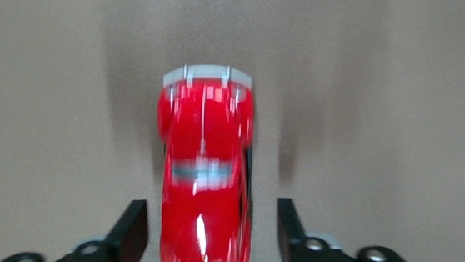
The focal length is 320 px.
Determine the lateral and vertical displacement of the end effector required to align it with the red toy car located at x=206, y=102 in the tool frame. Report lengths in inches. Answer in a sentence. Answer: To face the red toy car located at x=206, y=102 head-on, the hand should translate 0.0 inches to the left and 2.3 inches up.
